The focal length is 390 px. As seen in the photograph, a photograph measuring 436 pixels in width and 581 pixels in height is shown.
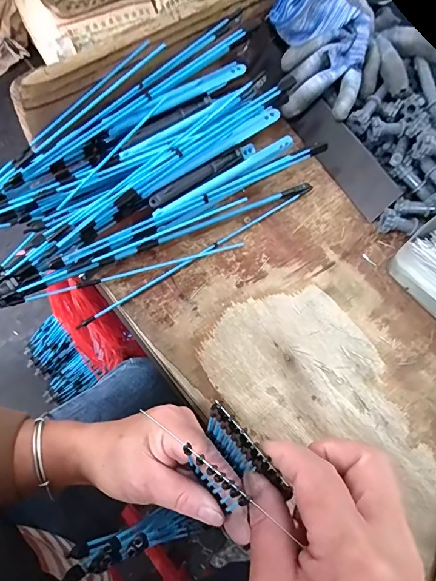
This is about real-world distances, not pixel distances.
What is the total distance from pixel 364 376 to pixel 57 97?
346mm

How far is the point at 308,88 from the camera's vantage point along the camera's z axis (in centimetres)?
43.3

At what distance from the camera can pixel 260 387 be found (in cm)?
32.2

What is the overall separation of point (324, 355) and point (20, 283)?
0.262 meters

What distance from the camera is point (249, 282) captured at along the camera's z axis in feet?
1.200

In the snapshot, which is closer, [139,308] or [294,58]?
[139,308]

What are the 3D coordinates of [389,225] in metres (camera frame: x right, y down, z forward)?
(0.160, -0.056, 0.398)

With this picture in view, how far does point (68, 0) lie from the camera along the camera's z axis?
1266mm

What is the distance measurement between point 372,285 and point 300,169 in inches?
5.68

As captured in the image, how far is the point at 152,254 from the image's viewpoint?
0.365 m

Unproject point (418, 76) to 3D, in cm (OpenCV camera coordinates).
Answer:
(20.0, -20.9, 45.5)

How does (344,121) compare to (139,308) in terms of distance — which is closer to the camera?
(139,308)

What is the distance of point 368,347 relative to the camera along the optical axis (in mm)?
351

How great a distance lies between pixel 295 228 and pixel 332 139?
0.352 ft

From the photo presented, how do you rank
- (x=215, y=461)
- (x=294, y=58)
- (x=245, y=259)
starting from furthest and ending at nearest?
(x=294, y=58), (x=245, y=259), (x=215, y=461)

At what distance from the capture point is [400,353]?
352 millimetres

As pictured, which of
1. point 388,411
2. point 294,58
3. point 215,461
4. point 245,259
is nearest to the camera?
point 215,461

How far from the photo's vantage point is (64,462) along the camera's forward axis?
24.3 centimetres

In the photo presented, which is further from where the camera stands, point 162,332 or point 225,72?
point 225,72

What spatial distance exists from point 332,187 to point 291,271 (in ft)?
0.359

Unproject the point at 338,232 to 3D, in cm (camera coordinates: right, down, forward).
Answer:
(11.4, -5.1, 40.3)

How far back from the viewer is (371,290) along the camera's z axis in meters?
0.378

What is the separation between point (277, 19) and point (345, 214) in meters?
0.199
